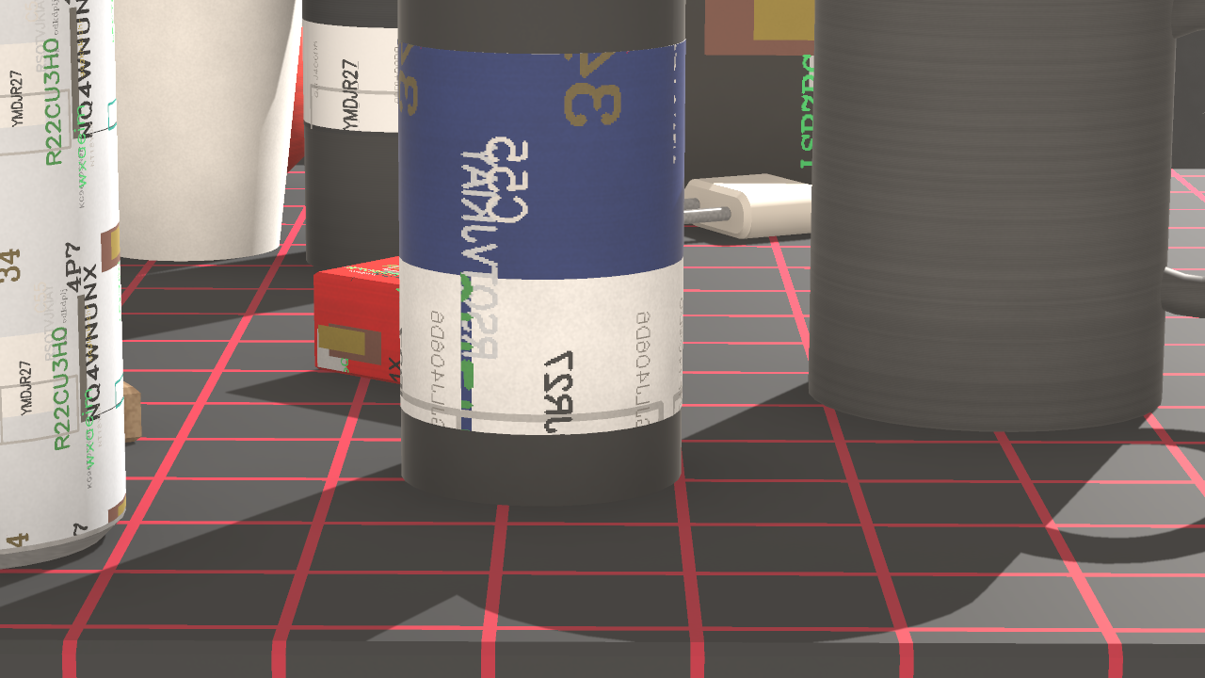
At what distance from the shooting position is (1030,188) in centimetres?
72.0

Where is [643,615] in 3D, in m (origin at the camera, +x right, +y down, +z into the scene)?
(0.007, 0.050, 0.585)

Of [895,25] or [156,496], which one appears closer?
[156,496]

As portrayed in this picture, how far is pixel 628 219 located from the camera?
657 millimetres

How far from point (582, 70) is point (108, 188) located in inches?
3.84

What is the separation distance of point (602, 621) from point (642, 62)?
0.129 meters

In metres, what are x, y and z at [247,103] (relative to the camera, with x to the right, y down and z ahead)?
(-0.103, -0.068, 0.936)

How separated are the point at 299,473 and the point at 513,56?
10.7 centimetres

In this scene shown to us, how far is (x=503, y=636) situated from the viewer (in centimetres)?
57.2

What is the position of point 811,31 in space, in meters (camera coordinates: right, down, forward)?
(0.066, -0.098, 1.029)

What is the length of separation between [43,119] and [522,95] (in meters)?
0.099

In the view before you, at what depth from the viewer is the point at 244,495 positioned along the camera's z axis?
0.670m

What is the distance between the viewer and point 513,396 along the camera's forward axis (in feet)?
2.160

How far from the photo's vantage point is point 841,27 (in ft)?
2.413

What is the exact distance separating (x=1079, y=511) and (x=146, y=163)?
36.8 centimetres

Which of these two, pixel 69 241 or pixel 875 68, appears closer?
pixel 69 241

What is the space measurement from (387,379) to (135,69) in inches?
7.49

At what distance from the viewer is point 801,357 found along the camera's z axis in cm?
81.2

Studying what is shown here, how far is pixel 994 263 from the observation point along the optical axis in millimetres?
723

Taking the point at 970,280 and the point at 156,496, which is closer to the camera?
the point at 156,496

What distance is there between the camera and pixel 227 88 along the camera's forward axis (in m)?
0.931

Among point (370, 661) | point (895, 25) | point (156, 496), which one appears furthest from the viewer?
point (895, 25)

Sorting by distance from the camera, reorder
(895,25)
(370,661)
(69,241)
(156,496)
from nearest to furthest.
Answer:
(370,661) < (69,241) < (156,496) < (895,25)
